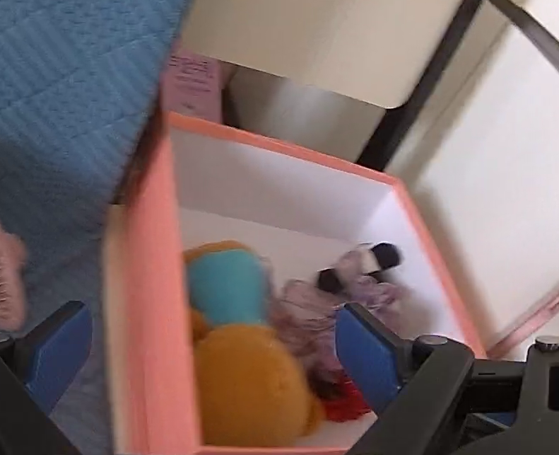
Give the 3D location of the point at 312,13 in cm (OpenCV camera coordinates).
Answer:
(3.6, -21.2, 50.2)

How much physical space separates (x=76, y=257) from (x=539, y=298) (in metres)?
0.477

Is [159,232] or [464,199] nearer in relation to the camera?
[159,232]

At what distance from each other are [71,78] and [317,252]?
357 millimetres

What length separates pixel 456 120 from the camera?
722mm

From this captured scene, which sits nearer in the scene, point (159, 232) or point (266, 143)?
point (159, 232)

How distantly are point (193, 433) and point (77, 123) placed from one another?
0.285m

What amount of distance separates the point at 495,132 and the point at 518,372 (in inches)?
24.39

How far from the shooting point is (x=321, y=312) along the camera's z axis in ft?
1.821

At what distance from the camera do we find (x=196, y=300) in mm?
445

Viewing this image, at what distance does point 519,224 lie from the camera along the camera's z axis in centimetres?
57.8

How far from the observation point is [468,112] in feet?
2.305

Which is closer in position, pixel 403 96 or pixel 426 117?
pixel 403 96

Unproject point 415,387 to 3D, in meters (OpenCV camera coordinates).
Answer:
(0.024, 0.027, 0.087)

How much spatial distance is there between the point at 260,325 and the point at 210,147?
204 mm

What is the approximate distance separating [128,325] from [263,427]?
165mm

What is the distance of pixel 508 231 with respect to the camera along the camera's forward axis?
588 millimetres

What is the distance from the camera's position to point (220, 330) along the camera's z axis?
0.408 m

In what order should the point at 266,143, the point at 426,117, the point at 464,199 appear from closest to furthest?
the point at 266,143
the point at 464,199
the point at 426,117

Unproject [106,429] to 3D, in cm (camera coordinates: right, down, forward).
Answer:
(-13.2, 16.1, 38.3)

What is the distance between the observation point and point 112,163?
46.6 centimetres

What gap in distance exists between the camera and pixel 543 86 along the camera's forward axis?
1.926 ft

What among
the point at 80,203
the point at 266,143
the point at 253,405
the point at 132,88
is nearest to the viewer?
the point at 253,405
